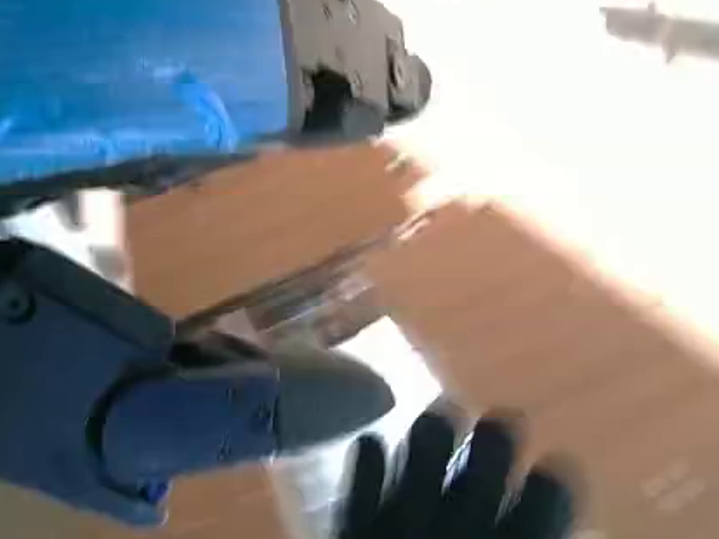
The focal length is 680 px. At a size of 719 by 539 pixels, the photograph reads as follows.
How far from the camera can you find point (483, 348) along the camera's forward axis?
2.742 meters

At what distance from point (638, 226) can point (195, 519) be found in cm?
224.5

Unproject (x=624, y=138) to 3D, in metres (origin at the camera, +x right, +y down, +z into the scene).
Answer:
(1.268, -0.633, 3.379)

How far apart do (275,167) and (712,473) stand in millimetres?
2758

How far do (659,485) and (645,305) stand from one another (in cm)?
82.4

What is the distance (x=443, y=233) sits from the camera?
3.458m

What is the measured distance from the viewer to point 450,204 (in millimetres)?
3647

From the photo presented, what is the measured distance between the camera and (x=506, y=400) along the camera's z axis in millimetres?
2497

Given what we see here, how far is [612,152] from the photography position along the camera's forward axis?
3.474 metres

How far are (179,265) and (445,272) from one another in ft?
4.671

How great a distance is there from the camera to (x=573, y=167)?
374.9 cm

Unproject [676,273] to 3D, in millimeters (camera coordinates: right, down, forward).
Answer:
(1255, 16, 2821)

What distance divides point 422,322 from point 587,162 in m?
1.375

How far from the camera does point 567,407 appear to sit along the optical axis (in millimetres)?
2399

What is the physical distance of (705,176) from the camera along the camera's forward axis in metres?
3.053

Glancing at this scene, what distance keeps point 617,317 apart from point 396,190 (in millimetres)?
1519

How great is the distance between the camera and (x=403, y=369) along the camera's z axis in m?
2.778

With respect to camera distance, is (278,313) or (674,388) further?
(278,313)

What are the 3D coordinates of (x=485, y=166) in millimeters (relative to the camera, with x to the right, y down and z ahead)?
(699, -581, 3884)

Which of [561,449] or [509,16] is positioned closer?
[561,449]

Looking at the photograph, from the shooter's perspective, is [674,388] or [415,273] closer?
[674,388]
